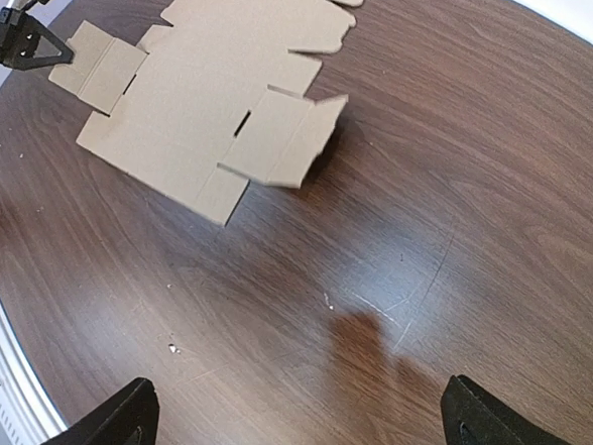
Q: Distance from pixel (383, 265) to pixel (541, 281) in cm? No need to be exact.
A: 13
Q: Distance from pixel (158, 89) to pixel (293, 42) in cm? No need to be exact.
A: 16
Q: Distance from pixel (364, 338) to pixel (545, 219) in cm? No need to be exact.
A: 17
